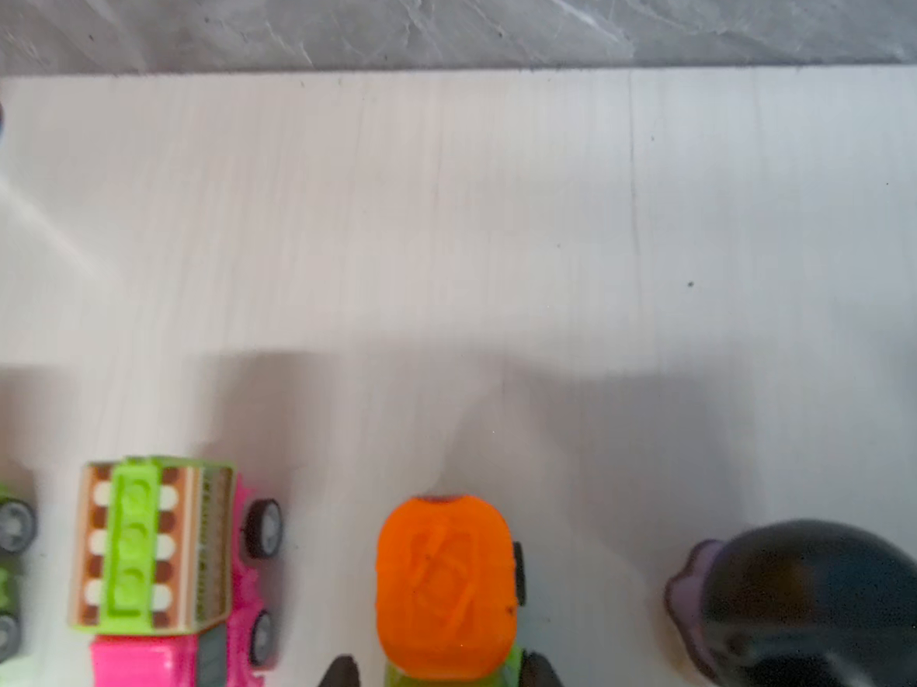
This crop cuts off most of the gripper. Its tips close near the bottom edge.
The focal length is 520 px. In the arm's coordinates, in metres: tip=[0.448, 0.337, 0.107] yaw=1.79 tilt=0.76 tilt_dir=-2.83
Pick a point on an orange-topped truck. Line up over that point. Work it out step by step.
Orange-topped truck: pixel (447, 584)
Going straight down, the gripper lands at: (442, 685)
Gap right in the image ≈ 0.002 m
Gap up in the image ≈ 0.017 m
Image right, in the arm's axes = (cos(yaw), sin(yaw)) = (cos(1.79), sin(1.79)) = (-0.217, 0.976)
Image up, in the arm's axes = (-sin(yaw), cos(yaw)) = (-0.976, -0.217)
Move = gap right × image right + gap up × image up = 0.002 × (-0.217, 0.976) + 0.017 × (-0.976, -0.217) = (-0.017, -0.002) m
Target = tip + move = (0.448, 0.337) + (-0.017, -0.002) = (0.431, 0.335) m
Distance to move = √((-0.017)² + (-0.002)²) = 0.017 m
Lined up to begin with (within 0.02 m)? 0.017 < 0.02, so yes
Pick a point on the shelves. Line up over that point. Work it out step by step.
Shelves: pixel (517, 255)
Going straight down, the gripper lands at: (442, 685)
Gap right in the image ≈ 0.018 m
Gap up in the image ≈ 0.094 m
Image right, in the arm's axes = (cos(yaw), sin(yaw)) = (cos(1.79), sin(1.79)) = (-0.217, 0.976)
Image up, in the arm's axes = (-sin(yaw), cos(yaw)) = (-0.976, -0.217)
Move = gap right × image right + gap up × image up = 0.018 × (-0.217, 0.976) + 0.094 × (-0.976, -0.217) = (-0.096, -0.003) m
Target = tip + move = (0.448, 0.337) + (-0.096, -0.003) = (0.352, 0.334) m
Distance to move = √((-0.096)² + (-0.003)²) = 0.096 m
Lined up to begin with (within 0.02 m)? 0.096 ≥ 0.02, so no
